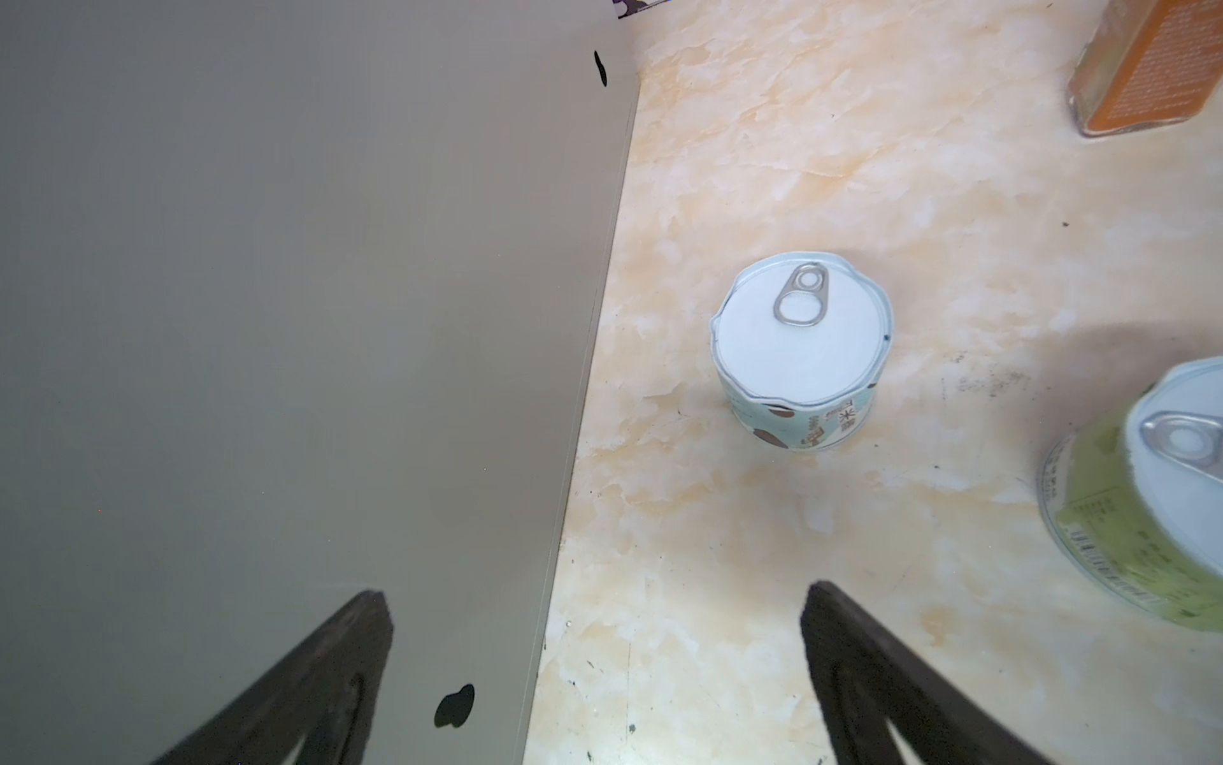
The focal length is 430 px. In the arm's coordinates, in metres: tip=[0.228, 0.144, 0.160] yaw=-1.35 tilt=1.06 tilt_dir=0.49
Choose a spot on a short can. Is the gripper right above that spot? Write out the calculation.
Short can: at (801, 345)
Going straight down, the gripper lands at: (718, 618)
Offset right in the picture ≈ 0.063 m
Offset up in the picture ≈ 0.097 m
Picture right, in the arm's axes = (cos(yaw), sin(yaw)) = (cos(-1.35), sin(-1.35)) = (0.219, -0.976)
Picture up, in the arm's axes = (-sin(yaw), cos(yaw)) = (0.976, 0.219)
Move = offset right × picture right + offset up × picture up = 0.063 × (0.219, -0.976) + 0.097 × (0.976, 0.219) = (0.108, -0.040) m
Target = tip + move = (0.228, 0.144) + (0.108, -0.040) = (0.336, 0.104) m
Length of the move = √(0.108² + (-0.040)²) = 0.115 m
Lined up (within 0.02 m)? 0.115 ≥ 0.02, so no
